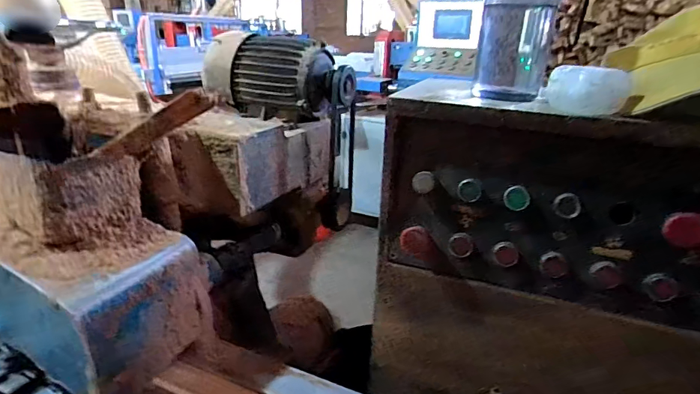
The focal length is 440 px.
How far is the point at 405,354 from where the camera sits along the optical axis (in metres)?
0.66

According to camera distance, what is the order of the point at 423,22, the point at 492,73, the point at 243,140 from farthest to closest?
the point at 423,22, the point at 243,140, the point at 492,73

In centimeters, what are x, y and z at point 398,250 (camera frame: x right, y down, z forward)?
(6.6, 7.3, 59.7)

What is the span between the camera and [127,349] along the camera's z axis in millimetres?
532

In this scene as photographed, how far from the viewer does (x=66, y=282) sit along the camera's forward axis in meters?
0.51

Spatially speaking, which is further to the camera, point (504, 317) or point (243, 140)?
point (243, 140)

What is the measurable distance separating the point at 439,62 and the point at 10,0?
181.8cm

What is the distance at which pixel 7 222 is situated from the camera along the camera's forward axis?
57.7cm

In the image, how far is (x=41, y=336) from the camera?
0.55 m

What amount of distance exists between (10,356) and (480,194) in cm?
72.3

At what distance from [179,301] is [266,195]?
0.823ft

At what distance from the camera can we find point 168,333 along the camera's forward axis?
60.2cm

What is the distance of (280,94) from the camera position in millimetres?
869

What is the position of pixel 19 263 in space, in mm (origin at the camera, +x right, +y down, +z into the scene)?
(-401, 81, 532)

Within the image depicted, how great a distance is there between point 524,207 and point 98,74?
46.46 inches

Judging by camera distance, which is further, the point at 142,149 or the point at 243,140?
the point at 243,140

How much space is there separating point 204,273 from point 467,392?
469 millimetres

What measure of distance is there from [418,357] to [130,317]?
39.9cm

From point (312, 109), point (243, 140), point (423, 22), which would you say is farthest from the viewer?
point (423, 22)

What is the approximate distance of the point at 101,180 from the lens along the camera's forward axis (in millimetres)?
576

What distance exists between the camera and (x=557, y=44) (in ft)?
5.90

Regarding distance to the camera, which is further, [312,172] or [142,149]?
[312,172]

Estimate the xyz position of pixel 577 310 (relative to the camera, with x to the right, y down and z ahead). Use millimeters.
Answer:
(285, 142, 549)
